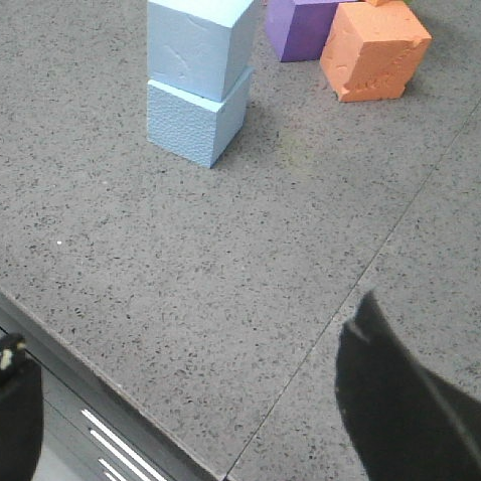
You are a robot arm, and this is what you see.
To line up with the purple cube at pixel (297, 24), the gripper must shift right.
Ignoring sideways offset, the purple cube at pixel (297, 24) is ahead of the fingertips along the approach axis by 39cm.
